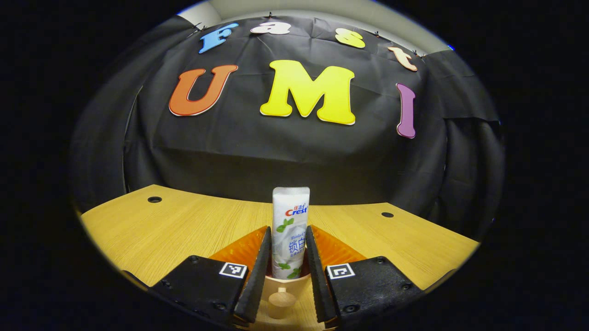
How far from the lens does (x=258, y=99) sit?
1.483 ft

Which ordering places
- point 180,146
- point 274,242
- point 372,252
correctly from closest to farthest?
point 274,242
point 372,252
point 180,146

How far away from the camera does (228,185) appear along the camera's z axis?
1.544ft

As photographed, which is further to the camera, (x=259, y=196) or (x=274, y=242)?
(x=259, y=196)

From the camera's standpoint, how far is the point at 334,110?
0.477 m

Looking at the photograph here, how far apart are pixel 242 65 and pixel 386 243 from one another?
81.6 cm

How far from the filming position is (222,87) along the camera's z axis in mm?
430

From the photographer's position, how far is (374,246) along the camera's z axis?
24.5 centimetres

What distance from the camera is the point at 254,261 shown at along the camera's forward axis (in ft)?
0.274

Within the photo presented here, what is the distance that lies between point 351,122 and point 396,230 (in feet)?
1.437

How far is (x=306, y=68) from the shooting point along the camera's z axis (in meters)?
0.452

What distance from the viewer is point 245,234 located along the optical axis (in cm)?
27.3

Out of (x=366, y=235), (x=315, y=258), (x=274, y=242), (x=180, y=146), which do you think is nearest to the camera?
(x=315, y=258)

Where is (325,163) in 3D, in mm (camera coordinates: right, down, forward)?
(113, -22, 496)

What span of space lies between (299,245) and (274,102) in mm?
487

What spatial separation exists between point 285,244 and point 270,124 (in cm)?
43.0

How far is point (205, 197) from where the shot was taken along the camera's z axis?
42.2cm

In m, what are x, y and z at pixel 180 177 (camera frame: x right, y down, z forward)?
(-0.426, 0.033, 0.438)

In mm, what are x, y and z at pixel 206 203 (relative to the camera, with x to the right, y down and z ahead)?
(-262, 119, 380)

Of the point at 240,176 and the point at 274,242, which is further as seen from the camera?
the point at 240,176

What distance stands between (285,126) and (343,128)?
0.207 m

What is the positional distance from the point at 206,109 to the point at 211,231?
1.516 ft

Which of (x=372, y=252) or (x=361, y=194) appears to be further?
(x=361, y=194)
